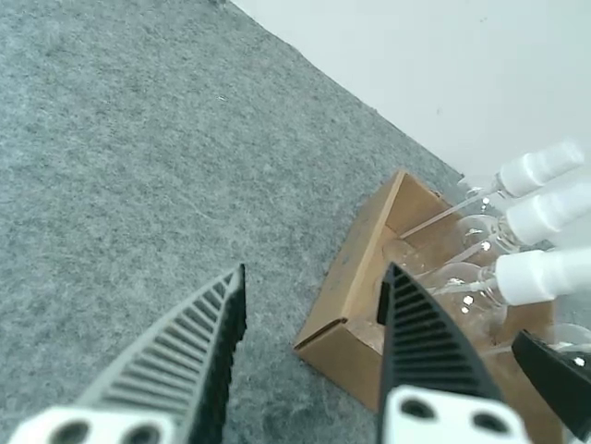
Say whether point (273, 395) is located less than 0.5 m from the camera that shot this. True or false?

true

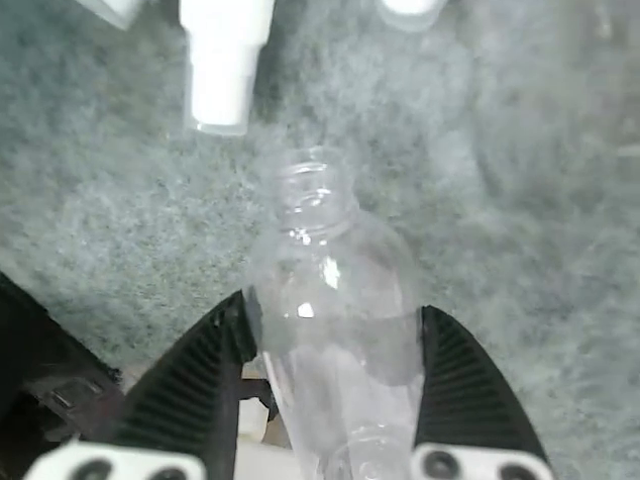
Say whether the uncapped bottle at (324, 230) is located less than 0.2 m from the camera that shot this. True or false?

true

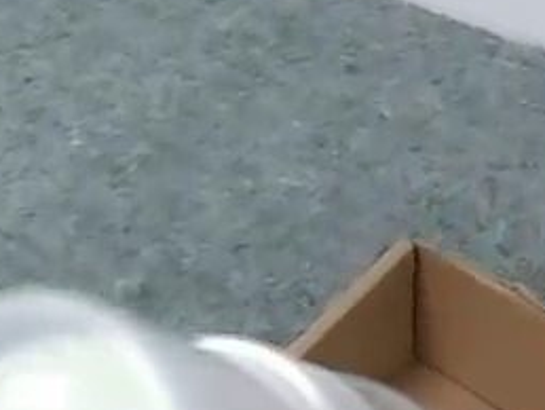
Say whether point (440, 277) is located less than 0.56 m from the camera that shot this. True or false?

true

